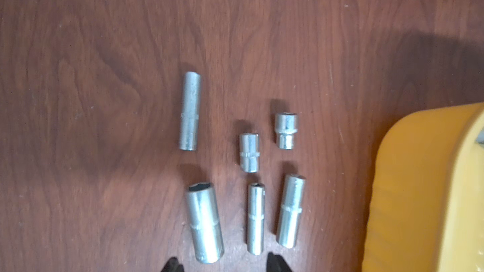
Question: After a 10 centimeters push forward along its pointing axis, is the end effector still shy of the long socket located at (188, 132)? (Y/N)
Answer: N.

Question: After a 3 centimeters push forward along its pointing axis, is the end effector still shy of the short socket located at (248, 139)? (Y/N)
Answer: Y.

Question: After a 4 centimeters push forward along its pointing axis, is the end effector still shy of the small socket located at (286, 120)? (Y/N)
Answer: Y.

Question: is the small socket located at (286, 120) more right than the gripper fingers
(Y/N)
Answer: Y.

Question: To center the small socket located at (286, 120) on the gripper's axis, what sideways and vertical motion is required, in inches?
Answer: 1.6 inches to the right, 1.0 inches up.

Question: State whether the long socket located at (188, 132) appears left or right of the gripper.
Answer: Left.

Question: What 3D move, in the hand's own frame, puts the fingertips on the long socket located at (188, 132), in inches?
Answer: 1.0 inches to the left, 0.9 inches up, 2.7 inches forward.

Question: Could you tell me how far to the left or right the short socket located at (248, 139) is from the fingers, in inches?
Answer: 0.5 inches to the right.

